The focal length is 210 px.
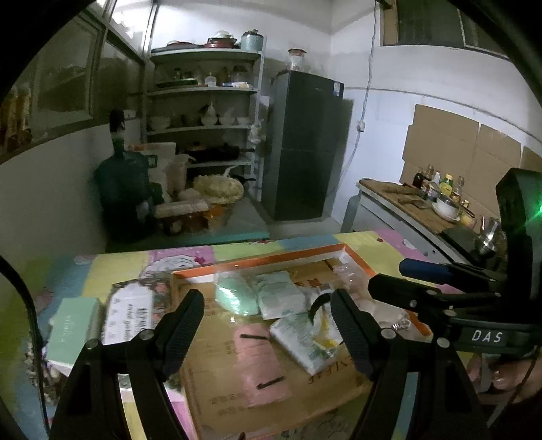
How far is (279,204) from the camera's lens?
200.1 centimetres

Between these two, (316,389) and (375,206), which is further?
(375,206)

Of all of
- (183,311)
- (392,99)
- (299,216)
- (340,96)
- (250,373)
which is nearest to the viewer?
(183,311)

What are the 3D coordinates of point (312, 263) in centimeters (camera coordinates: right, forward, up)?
(7.5, 35.4, -4.8)

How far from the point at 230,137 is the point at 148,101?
2.983ft

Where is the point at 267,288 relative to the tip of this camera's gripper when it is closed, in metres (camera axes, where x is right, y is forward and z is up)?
(-0.002, 0.112, -0.027)

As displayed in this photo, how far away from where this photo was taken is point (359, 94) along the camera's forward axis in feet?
4.967

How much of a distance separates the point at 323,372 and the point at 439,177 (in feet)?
4.614

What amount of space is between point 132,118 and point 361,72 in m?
2.035

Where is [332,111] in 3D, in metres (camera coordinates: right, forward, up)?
(0.576, 1.583, 1.130)

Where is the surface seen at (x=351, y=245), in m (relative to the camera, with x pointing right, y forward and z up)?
(0.176, 0.419, -0.020)

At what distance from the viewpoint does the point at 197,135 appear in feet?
5.657

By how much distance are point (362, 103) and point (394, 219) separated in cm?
132.8

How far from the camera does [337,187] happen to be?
84.51 inches

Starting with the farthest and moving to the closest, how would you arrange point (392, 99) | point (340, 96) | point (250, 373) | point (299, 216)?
point (299, 216), point (340, 96), point (392, 99), point (250, 373)

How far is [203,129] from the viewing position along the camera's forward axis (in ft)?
5.621

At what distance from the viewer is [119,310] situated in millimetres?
170

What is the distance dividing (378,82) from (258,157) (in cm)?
143.8

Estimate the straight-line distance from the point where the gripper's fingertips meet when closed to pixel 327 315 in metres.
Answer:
0.109

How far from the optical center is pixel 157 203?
1029mm

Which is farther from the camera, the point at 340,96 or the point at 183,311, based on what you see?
the point at 340,96

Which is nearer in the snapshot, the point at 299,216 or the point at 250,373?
the point at 250,373

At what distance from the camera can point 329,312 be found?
0.206 meters

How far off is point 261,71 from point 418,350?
6.346ft

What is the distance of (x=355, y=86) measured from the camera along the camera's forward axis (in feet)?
4.986

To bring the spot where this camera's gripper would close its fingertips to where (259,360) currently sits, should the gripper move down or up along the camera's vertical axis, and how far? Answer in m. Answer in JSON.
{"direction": "down", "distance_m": 0.091}

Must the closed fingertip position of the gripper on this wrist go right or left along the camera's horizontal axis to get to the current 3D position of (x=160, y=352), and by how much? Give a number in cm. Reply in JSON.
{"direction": "left", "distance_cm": 4.2}
